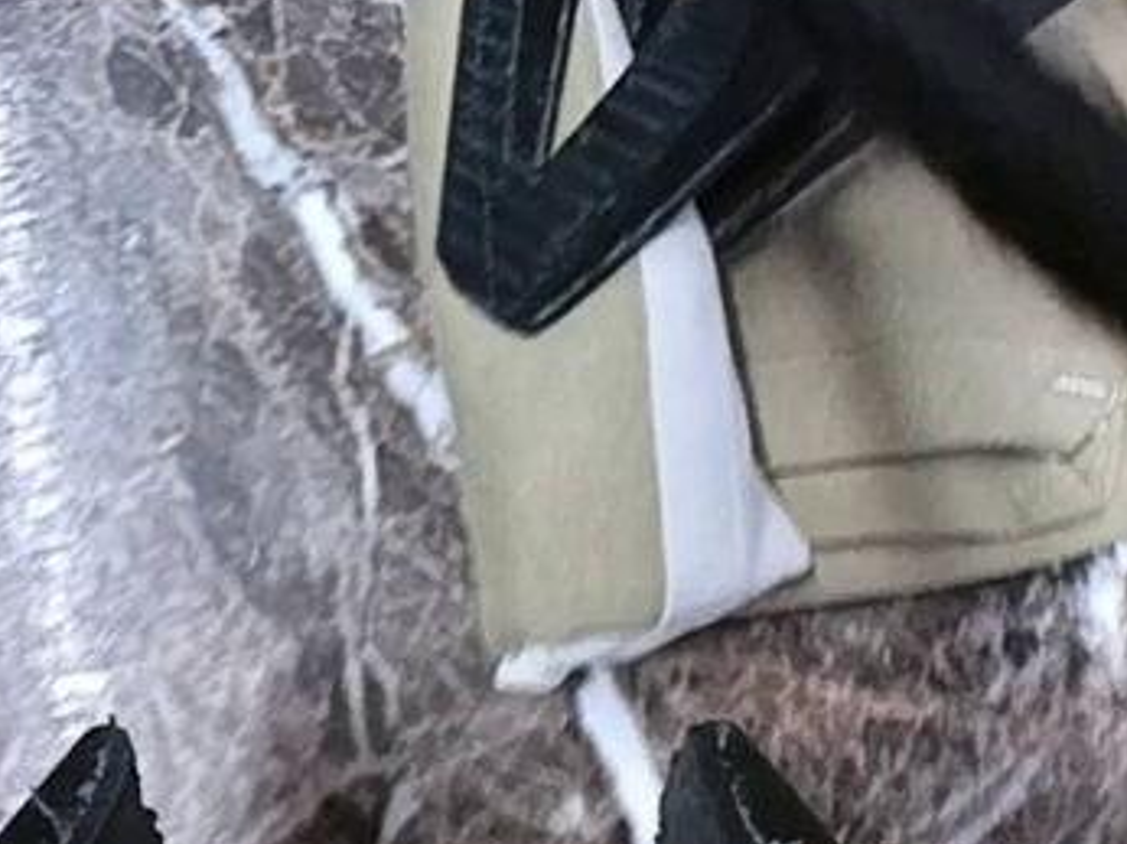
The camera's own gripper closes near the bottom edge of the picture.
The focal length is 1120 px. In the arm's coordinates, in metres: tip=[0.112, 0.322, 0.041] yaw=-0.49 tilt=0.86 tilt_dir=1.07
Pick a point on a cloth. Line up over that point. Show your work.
Cloth: at (959, 428)
Spot straight below the gripper: (405, 812)
Error right in the image ≈ 0.069 m
Error up in the image ≈ 0.041 m
Image right, in the arm's axes = (cos(yaw), sin(yaw)) = (cos(-0.49), sin(-0.49)) = (0.882, -0.471)
Image up, in the arm's axes = (-sin(yaw), cos(yaw)) = (0.471, 0.882)
Move = error right * image right + error up * image up = 0.069 * (0.882, -0.471) + 0.041 * (0.471, 0.882) = (0.080, 0.004) m
Goal = tip + move = (0.112, 0.322) + (0.080, 0.004) = (0.192, 0.326) m
Distance to move = sqrt(0.080^2 + 0.004^2) = 0.080 m
Already lined up (within 0.02 m)? 0.080 >= 0.02, so no
